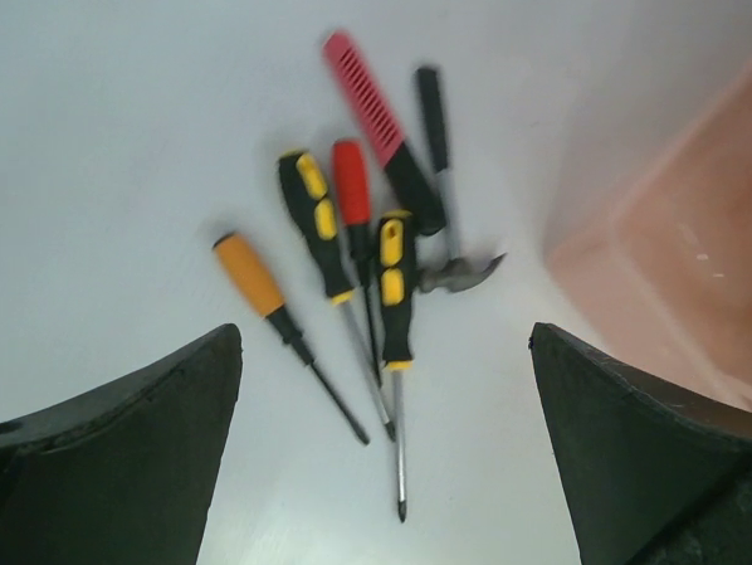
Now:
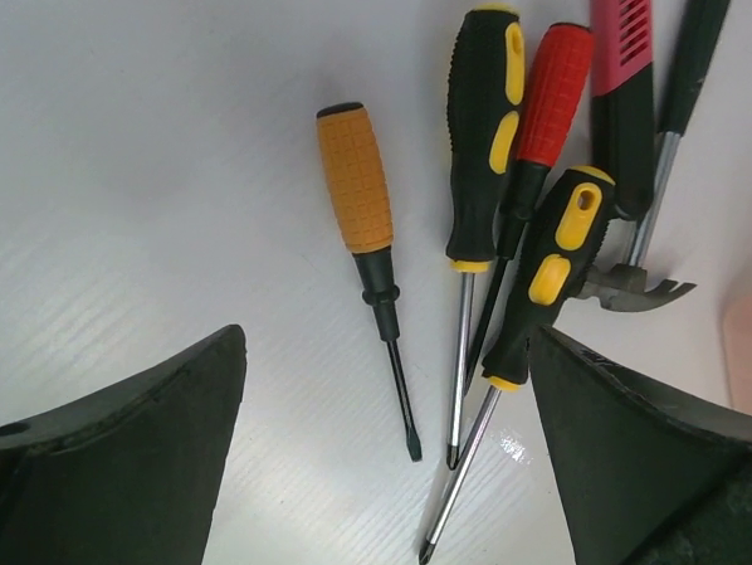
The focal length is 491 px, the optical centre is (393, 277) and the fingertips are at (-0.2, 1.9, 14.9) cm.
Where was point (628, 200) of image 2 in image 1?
[426, 221]
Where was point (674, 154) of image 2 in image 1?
[452, 181]
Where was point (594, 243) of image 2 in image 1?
[410, 254]
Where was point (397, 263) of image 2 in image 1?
[298, 313]
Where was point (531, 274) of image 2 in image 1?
[381, 288]
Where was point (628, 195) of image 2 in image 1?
[424, 218]
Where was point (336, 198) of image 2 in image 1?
[241, 288]
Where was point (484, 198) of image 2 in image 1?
[330, 255]
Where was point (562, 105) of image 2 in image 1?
[353, 185]
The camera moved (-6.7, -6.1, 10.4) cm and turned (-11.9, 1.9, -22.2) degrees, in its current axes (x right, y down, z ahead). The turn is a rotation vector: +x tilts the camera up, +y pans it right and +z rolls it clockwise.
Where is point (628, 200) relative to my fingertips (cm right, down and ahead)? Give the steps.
Match in image 1: (426, 221)
Lens distortion: small
With the camera's turn undone = (426, 221) rotated by (11.9, -1.9, 22.2) degrees = (451, 131)
Disparity in x = 451 − 628 = -177 px
Pixels from centre = 451 − 393 = 58 px
Depth = (focal length × move right − pixels from centre × move ahead) ÷ disparity = (491 × (-6.7) − 58 × 10.4) ÷ (-177) = (-3289.7 − 603.2) ÷ (-177) = -3892.9 ÷ (-177) = 22.0 cm
Right of the camera = (x − centre x) × depth ÷ focal length = (628 − 393) × 22.0 ÷ 491 = 10.5 cm
Down from the camera = (y − centre y) × depth ÷ focal length = (200 − 277) × 22.0 ÷ 491 = -3.5 cm
Offset = (right, down, depth) − fingertips = (10.5, -3.5, 22.0) − (-0.2, 1.9, 14.9) = (10.7, -5.4, 7.1) cm
Between the fingers? no
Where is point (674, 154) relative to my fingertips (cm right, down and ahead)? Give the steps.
Match in image 1: (452, 181)
Lens distortion: small
With the camera's turn undone = (452, 181) rotated by (11.9, -1.9, 22.2) degrees = (493, 101)
Disparity in x = 493 − 674 = -181 px
Pixels from centre = 493 − 393 = 100 px
Depth = (focal length × move right − pixels from centre × move ahead) ÷ disparity = (491 × (-6.7) − 100 × 10.4) ÷ (-181) = (-3289.7 − 1040) ÷ (-181) = -4329.7 ÷ (-181) = 23.9 cm
Right of the camera ≈ 13.9 cm
Down from the camera ≈ -6.1 cm
Offset = (right, down, depth) − fingertips = (13.9, -6.1, 23.9) − (-0.2, 1.9, 14.9) = (14.1, -8.0, 9.0) cm
Between the fingers? no
